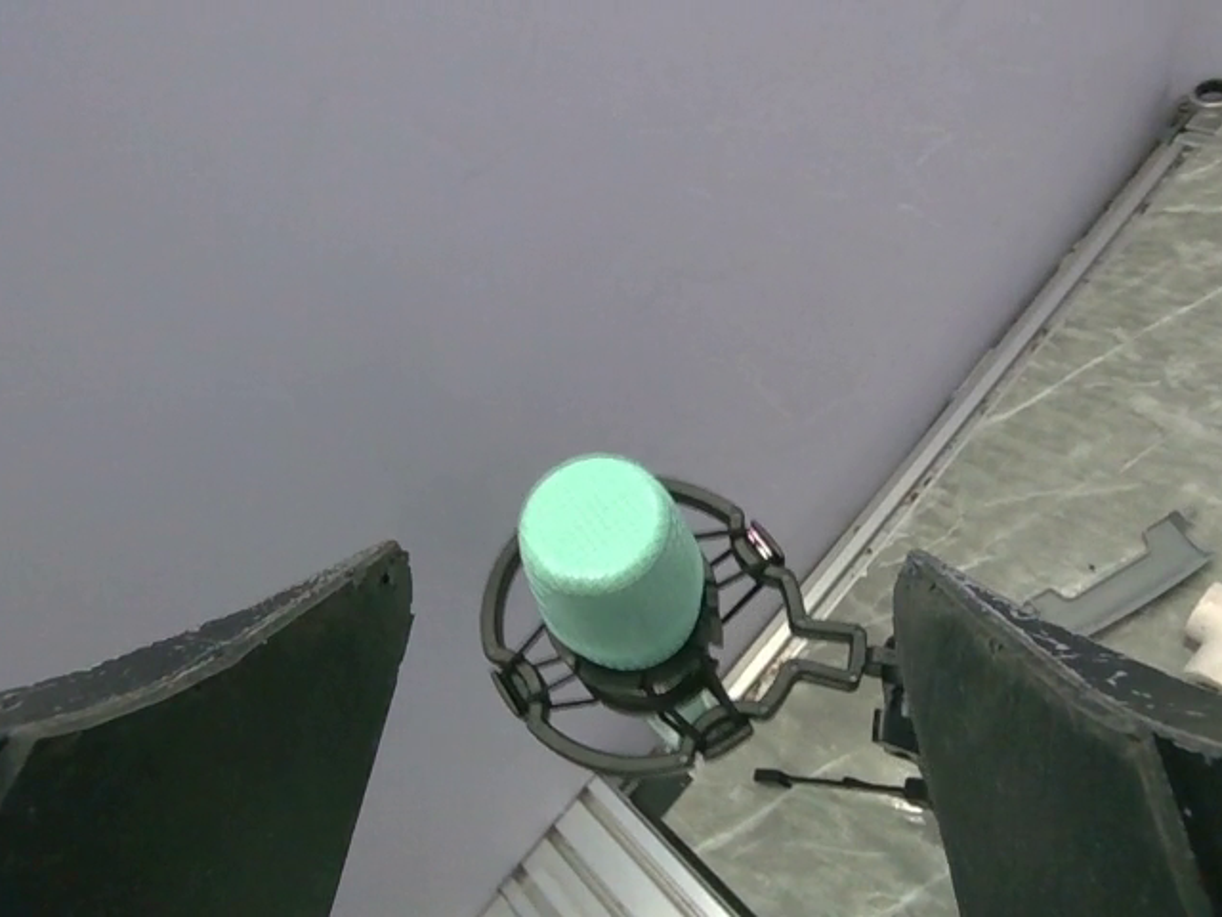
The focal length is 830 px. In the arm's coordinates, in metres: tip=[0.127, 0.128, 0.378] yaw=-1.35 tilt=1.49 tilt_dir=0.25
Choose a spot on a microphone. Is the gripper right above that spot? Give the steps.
Microphone: at (640, 558)
Where the gripper would land: (879, 868)
Error right in the image ≈ -0.014 m
Error up in the image ≈ 0.016 m
Image right, in the arm's axes = (cos(yaw), sin(yaw)) = (cos(-1.35), sin(-1.35)) = (0.219, -0.976)
Image up, in the arm's axes = (-sin(yaw), cos(yaw)) = (0.976, 0.219)
Move = error right × image right + error up × image up = -0.014 × (0.219, -0.976) + 0.016 × (0.976, 0.219) = (0.013, 0.017) m
New position = tip + move = (0.127, 0.128) + (0.013, 0.017) = (0.140, 0.145) m
Distance to move = √(0.013² + 0.017²) = 0.021 m
Lined up (within 0.02 m)? 0.021 ≥ 0.02, so no
